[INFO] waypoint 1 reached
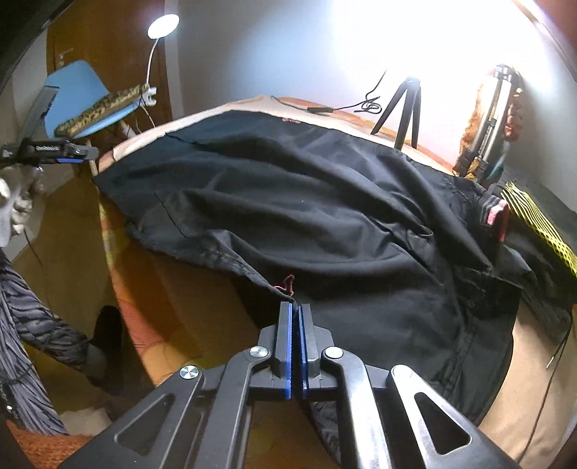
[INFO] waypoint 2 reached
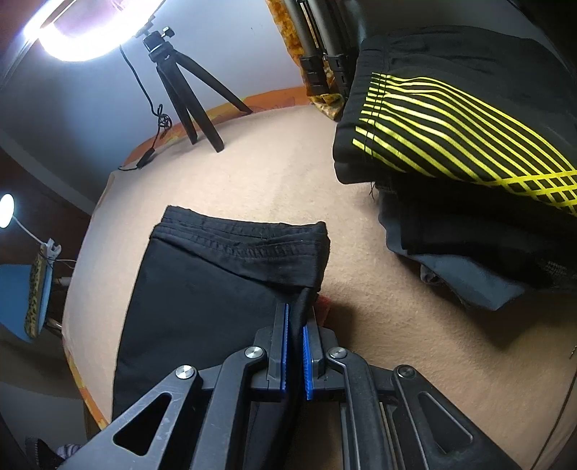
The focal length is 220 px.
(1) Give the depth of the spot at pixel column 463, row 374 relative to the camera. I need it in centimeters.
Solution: About 10.2 centimeters
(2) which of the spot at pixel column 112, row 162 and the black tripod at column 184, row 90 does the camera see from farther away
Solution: The spot at pixel column 112, row 162
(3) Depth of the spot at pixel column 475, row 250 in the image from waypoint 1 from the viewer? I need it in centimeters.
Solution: About 17.8 centimeters
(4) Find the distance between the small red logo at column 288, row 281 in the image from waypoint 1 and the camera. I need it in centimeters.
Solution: About 18.8 centimeters
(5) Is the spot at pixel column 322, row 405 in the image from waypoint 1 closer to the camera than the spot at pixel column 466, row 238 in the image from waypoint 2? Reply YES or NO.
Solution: NO
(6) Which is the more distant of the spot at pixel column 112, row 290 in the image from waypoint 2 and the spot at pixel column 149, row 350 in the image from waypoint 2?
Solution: The spot at pixel column 112, row 290 in the image from waypoint 2
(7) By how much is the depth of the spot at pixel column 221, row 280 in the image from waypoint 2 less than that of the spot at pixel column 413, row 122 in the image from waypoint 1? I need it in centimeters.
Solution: 23.8 centimeters
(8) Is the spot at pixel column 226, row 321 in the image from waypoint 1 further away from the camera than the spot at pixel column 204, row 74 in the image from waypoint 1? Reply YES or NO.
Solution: NO
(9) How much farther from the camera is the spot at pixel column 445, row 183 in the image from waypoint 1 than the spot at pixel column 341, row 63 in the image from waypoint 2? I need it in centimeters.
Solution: 12.8 centimeters
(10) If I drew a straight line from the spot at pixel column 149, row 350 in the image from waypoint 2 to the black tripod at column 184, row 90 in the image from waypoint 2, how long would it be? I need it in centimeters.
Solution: About 29.9 centimeters
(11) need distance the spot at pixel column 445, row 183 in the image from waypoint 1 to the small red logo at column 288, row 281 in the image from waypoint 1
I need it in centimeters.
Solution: About 31.4 centimeters
